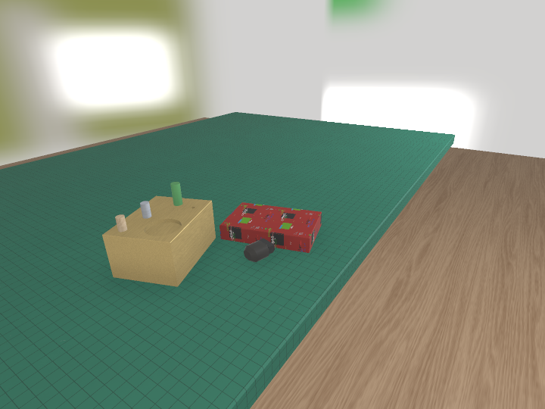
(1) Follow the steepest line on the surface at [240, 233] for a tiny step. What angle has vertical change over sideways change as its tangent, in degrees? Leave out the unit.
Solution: 90
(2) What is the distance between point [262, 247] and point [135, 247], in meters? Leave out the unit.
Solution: 0.155
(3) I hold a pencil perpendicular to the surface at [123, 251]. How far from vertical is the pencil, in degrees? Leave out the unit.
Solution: 90
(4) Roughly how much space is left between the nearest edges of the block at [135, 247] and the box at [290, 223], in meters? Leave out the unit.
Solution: 0.009
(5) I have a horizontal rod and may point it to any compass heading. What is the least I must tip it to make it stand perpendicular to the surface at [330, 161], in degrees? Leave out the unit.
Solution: 90
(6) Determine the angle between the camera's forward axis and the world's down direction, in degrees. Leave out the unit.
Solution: 65
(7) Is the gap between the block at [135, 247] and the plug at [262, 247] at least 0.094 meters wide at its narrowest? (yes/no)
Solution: No
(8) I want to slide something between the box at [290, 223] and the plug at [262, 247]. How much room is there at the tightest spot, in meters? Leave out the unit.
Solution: 0.005
